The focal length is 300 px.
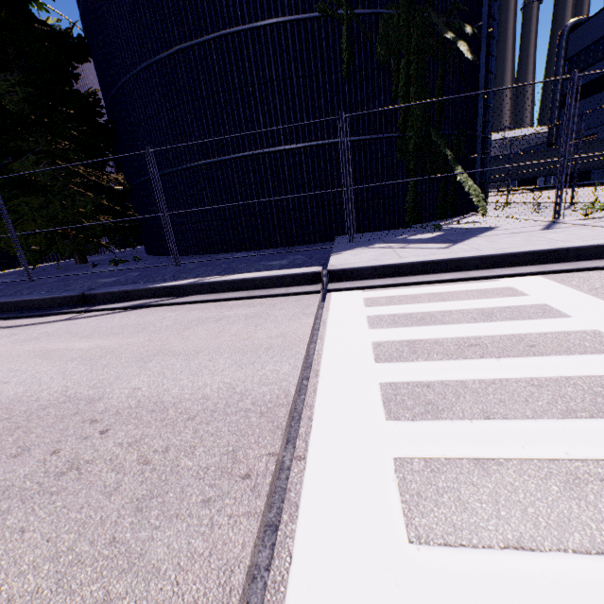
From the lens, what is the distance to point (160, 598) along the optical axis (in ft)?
3.62

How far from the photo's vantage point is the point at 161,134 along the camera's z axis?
10143mm

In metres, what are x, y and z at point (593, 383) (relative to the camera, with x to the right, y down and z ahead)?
(1.86, 0.52, 1.93)

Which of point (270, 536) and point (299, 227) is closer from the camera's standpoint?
point (270, 536)

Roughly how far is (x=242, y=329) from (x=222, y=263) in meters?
5.14

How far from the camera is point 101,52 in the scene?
10833 mm

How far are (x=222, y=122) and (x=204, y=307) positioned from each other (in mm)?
7185

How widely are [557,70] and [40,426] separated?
4958cm

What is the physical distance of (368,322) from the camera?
3.34m

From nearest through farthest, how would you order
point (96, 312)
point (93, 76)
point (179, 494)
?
point (179, 494) → point (96, 312) → point (93, 76)

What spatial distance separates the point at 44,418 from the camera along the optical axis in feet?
7.63

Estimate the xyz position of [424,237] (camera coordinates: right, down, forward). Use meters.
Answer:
(2.90, -1.52, 7.16)

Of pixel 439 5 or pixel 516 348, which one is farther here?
pixel 439 5

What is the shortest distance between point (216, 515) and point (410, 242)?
21.2 ft

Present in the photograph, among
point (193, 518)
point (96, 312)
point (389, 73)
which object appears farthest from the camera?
point (389, 73)

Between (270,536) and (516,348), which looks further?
(516,348)

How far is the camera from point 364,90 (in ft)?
29.1

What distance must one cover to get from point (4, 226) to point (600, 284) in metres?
16.9

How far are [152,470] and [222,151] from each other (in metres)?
9.78

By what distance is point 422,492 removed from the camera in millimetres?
1369

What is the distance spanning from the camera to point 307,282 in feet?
16.6

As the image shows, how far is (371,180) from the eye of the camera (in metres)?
9.59

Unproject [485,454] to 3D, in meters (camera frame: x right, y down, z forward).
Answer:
(0.92, 0.77, 1.53)
